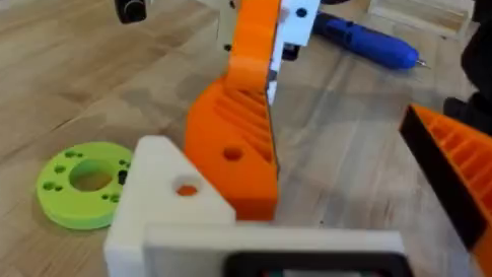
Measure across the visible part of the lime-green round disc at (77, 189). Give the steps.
True size ≈ 7.9 cm
Opposite edges: (66, 227), (93, 142)
Apparent size = √((93 - 66)² + (227 - 142)²) = 89 px
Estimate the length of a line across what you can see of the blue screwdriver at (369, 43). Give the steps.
True size ≈ 4.2 cm
Opposite edges: (365, 56), (374, 31)
Apparent size = √((374 - 365)² + (56 - 31)²) = 27 px
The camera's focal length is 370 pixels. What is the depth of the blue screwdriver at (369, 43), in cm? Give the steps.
Depth = focal length × true size / apparent size = 370 × 4.2 / 27 = 57.6 cm
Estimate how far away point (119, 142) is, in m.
0.38
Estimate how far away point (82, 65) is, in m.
0.48
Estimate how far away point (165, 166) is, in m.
0.12
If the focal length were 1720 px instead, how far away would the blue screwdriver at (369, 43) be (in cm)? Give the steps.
Depth = focal length × true size / apparent size = 1720 × 4.2 / 27 = 267.6 cm
